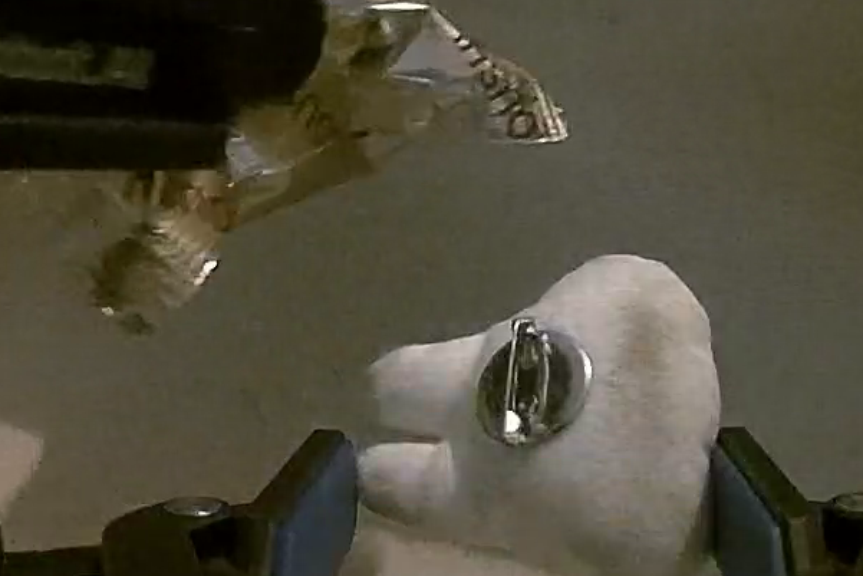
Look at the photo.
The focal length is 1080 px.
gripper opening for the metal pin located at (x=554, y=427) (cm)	1.3
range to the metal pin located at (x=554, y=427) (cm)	12.3
